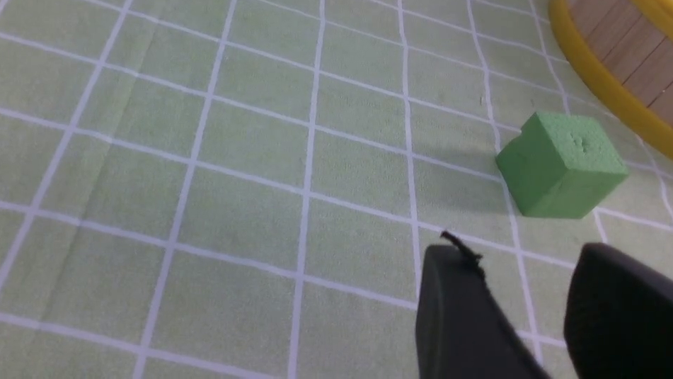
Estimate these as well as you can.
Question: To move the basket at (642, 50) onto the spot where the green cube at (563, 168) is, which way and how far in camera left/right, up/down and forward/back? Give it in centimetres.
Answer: Left 8.0 centimeters, down 6.0 centimeters, back 8.3 centimeters.

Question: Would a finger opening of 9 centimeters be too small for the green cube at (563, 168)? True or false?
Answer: False.

